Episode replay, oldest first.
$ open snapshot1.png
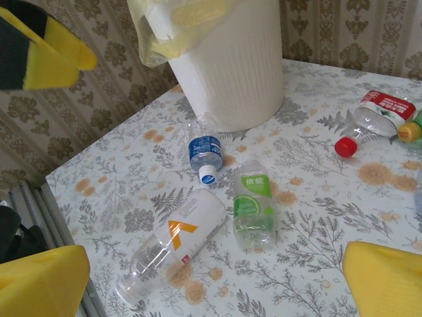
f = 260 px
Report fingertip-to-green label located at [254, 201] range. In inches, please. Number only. 11.0
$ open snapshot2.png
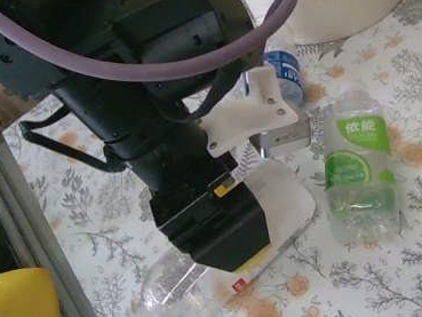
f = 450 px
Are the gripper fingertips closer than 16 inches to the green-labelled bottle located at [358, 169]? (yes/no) Yes
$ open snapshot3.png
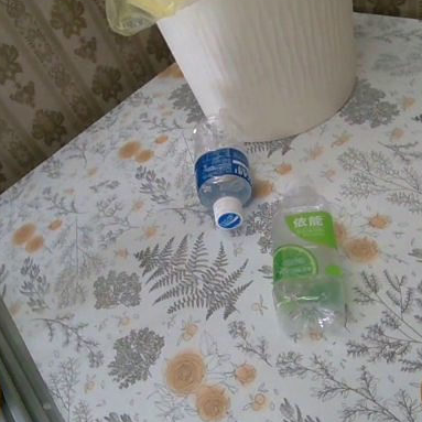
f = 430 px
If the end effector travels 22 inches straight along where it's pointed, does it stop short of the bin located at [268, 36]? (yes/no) No
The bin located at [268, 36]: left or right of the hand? right
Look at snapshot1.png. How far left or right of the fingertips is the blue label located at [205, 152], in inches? left: 0.5
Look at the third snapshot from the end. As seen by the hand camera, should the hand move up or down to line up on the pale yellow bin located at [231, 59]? up
